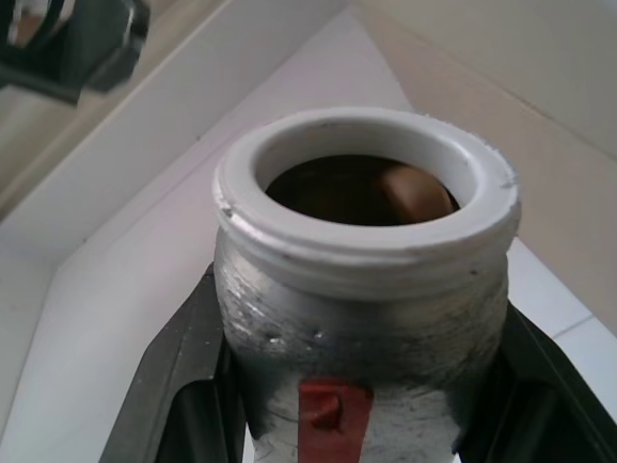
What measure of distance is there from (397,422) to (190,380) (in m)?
0.03

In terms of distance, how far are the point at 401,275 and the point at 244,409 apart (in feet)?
0.13

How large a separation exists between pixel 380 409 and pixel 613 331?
0.63m

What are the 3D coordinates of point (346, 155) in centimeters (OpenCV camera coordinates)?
(0.6, -1.2, 6.7)

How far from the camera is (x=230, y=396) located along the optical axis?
6.5cm

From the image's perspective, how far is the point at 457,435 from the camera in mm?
69

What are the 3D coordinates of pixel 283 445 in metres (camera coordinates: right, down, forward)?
(-0.004, 0.036, 0.069)

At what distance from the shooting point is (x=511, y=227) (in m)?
0.06

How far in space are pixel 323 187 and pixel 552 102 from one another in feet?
0.88

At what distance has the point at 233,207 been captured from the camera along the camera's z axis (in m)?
0.06

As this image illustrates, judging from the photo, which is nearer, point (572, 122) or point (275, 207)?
point (275, 207)

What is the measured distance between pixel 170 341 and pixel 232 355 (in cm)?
1.0

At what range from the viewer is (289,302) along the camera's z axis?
0.05 meters

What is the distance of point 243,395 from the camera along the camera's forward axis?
0.229 feet

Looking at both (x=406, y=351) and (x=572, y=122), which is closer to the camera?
(x=406, y=351)

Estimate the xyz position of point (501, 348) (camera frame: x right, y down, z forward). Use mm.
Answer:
(30, 18, 66)

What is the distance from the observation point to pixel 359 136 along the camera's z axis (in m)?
0.07

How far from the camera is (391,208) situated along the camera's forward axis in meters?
0.07

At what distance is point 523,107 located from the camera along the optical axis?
32.3 cm

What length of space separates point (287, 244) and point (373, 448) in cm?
3.8

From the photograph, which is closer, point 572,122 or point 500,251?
point 500,251
